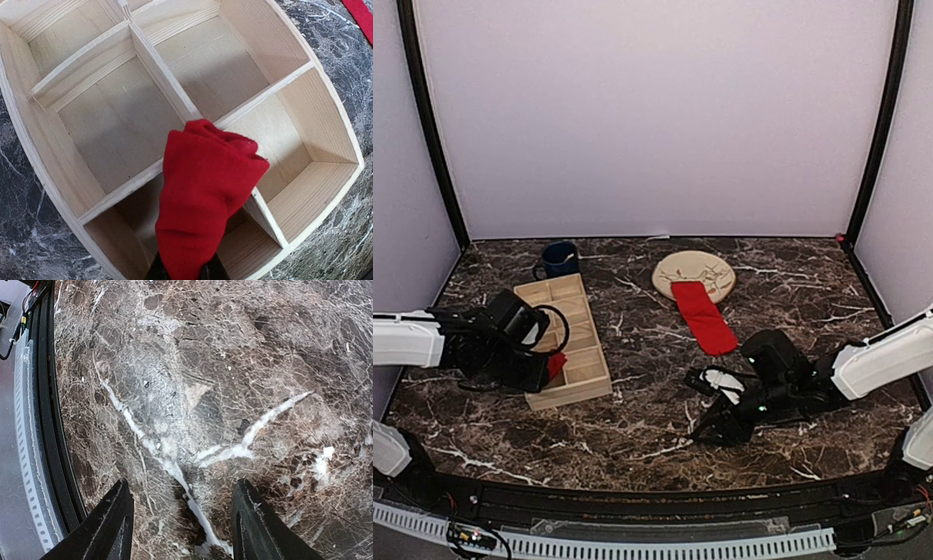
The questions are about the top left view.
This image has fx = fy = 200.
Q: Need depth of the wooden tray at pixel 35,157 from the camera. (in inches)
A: around 3 in
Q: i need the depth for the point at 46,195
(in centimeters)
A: around 12 cm
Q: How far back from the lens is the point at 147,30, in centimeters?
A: around 11 cm
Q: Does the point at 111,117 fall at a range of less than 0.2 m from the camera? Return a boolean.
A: true
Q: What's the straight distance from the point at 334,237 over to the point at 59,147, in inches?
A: around 10 in
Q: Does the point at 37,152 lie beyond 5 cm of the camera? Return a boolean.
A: true
